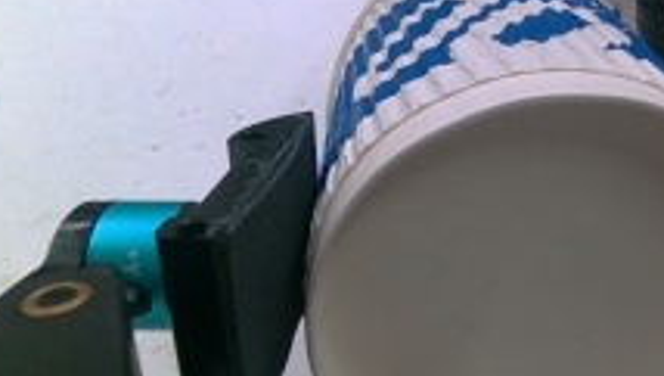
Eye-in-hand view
What's the distance from my viewpoint to the spot at pixel (209, 73)? (in cm)
37.2 centimeters

Say the depth of the spot at pixel (535, 1). (in cm)
9.1 centimeters

How much distance separates the camera from the spot at pixel (525, 141)? (in cm)
7.0 centimeters

The spot at pixel (296, 247) and the spot at pixel (79, 324): which one is nearer to the camera?
The spot at pixel (79, 324)

